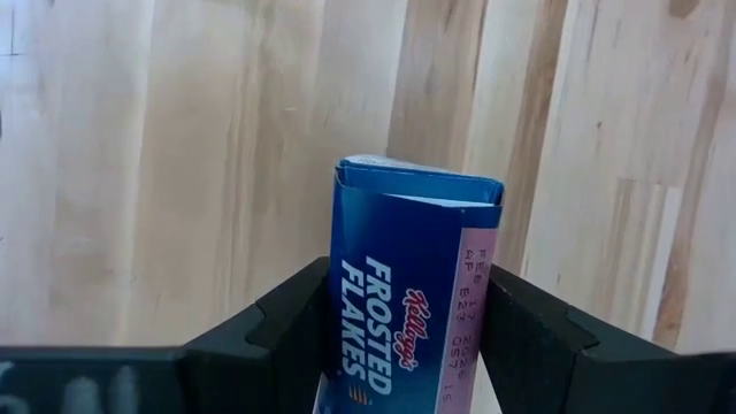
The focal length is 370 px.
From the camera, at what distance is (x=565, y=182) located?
215 mm

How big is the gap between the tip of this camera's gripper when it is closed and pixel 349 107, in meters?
0.126

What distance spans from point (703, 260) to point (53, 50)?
1.278 feet

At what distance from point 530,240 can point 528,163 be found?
1.77 inches

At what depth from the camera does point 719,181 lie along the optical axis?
21.8cm

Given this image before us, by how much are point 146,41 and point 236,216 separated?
0.347 feet

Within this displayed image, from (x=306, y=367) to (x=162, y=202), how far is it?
6.72 inches

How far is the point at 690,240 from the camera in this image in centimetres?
22.0

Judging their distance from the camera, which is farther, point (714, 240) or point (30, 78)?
point (714, 240)

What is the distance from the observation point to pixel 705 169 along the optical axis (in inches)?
8.53

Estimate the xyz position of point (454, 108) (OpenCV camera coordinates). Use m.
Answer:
(0.047, -0.057, 0.209)

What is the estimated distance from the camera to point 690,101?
0.213 metres

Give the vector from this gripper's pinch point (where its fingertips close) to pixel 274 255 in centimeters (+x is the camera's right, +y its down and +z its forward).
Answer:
(-6.5, 0.7, 10.3)

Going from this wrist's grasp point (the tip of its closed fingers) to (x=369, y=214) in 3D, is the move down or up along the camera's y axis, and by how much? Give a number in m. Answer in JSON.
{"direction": "up", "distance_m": 0.018}

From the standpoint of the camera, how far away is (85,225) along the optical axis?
20.8cm

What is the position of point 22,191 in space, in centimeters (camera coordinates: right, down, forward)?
(-19.3, -1.1, 20.5)

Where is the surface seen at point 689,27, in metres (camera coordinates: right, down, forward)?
(0.181, -0.104, 0.209)

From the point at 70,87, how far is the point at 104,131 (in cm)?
2.9

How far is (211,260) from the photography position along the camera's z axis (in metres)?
0.212

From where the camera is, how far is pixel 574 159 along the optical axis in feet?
0.701

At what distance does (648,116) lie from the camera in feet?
0.698

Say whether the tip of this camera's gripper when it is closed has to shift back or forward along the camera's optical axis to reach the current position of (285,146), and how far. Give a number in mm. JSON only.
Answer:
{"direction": "forward", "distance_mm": 98}

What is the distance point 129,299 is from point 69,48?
5.56 inches
